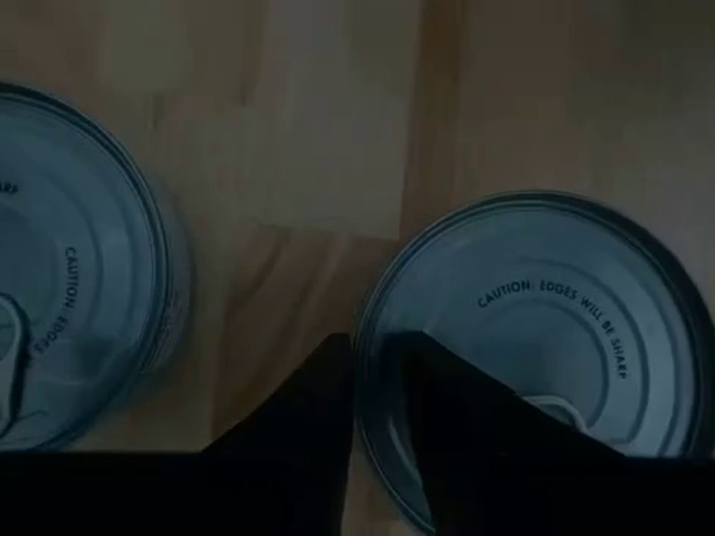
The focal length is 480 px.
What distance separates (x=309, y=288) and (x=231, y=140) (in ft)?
0.151

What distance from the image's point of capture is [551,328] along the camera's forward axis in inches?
4.60

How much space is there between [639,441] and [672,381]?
0.64 inches

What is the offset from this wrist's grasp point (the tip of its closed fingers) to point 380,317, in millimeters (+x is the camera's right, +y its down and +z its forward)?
(1, -7, 6)

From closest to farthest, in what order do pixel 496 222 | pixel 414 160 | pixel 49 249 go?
pixel 49 249 < pixel 496 222 < pixel 414 160

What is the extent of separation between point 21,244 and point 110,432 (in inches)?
2.18

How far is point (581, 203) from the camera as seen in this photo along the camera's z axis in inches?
4.66

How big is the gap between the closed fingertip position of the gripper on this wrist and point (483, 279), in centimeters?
3.1

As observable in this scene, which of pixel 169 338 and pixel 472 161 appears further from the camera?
pixel 472 161

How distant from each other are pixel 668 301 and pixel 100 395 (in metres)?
0.130

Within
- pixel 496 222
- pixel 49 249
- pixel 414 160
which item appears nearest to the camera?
pixel 49 249

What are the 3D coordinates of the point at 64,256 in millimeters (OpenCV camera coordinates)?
(-60, -2, 95)

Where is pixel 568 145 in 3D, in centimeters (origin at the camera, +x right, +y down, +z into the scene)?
(6.1, -3.6, 14.4)

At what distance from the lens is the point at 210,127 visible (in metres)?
0.131

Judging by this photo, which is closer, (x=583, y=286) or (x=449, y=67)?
(x=583, y=286)

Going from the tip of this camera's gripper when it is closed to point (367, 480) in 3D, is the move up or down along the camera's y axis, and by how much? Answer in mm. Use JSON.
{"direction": "down", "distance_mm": 37}

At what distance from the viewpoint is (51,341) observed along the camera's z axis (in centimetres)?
9.3

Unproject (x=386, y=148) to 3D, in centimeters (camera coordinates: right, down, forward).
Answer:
(0.8, -3.4, 13.7)

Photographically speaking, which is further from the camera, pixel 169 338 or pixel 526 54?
pixel 526 54

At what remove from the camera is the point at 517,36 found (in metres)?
0.145

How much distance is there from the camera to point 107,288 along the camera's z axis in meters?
0.095

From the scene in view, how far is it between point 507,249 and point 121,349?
0.089 metres

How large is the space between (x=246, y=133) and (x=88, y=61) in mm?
48

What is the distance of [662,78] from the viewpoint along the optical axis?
0.150 meters

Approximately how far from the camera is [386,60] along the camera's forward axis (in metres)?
0.139

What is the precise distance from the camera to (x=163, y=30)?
0.432 feet

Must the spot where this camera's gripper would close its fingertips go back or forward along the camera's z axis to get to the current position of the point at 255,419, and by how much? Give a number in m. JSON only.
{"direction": "back", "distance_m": 0.045}
